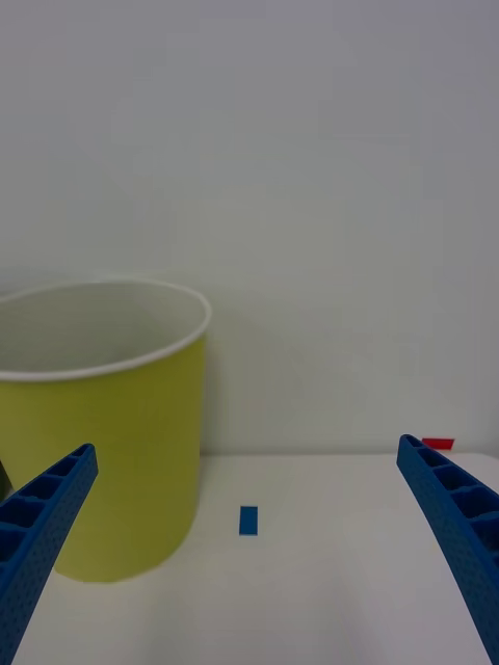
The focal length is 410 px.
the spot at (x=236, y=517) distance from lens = 431 millimetres
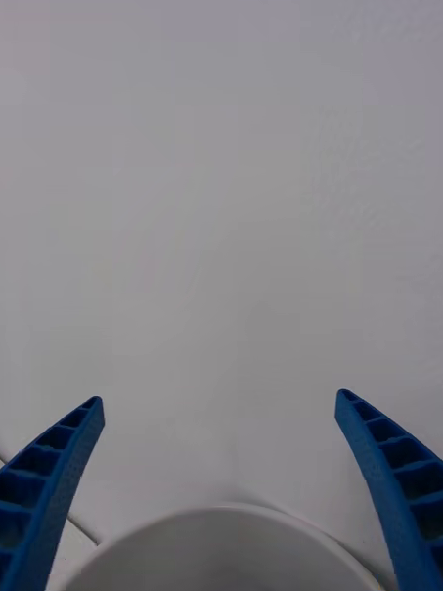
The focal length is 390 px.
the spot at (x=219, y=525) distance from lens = 261 millimetres
